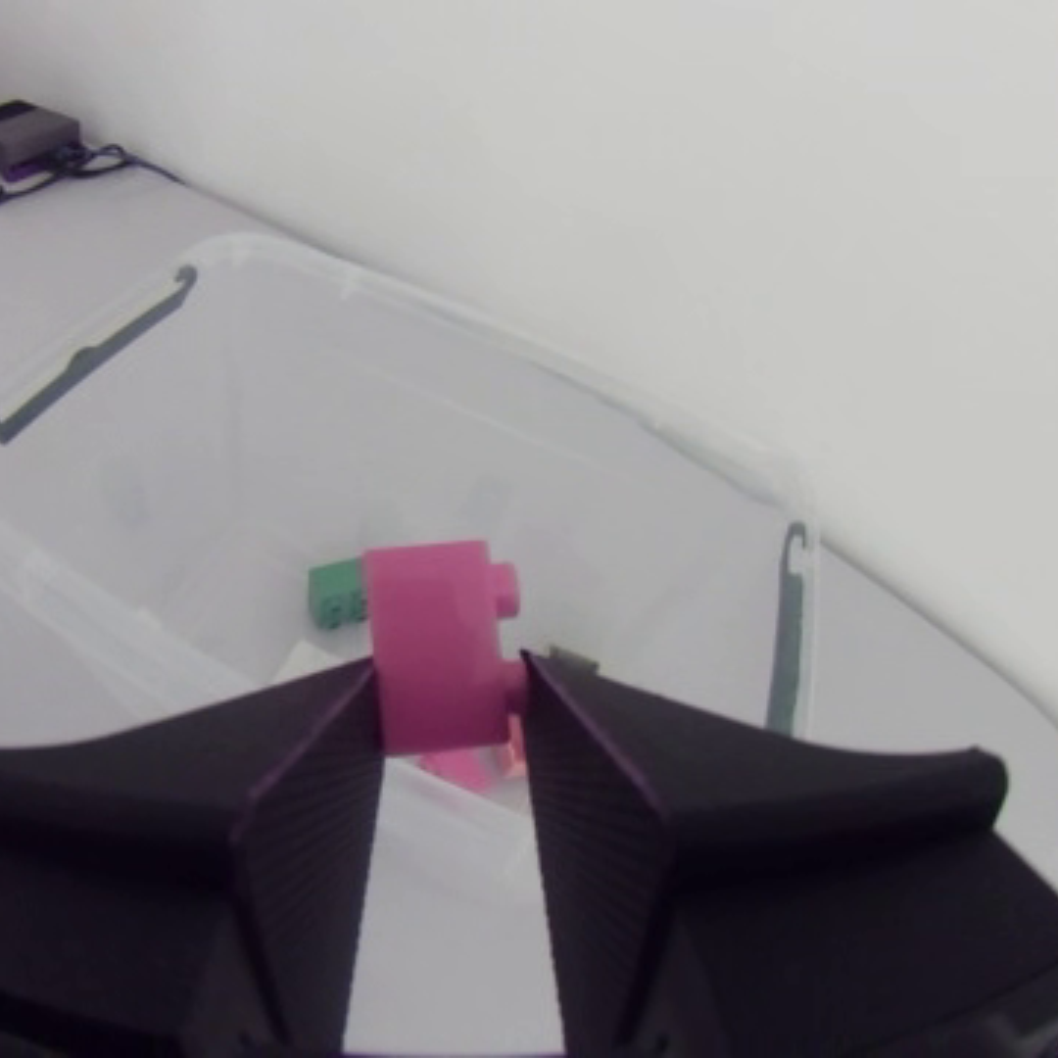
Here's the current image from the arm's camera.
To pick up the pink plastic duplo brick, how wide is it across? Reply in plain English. Approximately 0.018 metres.
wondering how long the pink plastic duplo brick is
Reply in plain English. About 0.031 metres, I think.
